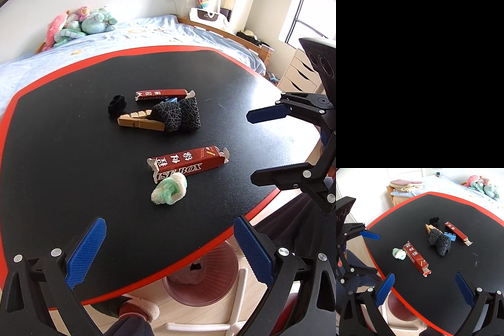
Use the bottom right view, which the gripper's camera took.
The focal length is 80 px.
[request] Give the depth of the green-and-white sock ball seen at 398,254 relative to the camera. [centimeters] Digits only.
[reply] 17.0
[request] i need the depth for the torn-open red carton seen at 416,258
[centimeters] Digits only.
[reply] 16.5
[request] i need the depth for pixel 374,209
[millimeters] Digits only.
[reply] 1105
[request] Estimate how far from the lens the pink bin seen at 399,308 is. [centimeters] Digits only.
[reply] 41.6
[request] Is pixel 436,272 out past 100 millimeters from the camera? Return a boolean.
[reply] True
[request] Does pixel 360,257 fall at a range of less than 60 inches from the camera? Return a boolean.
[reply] True
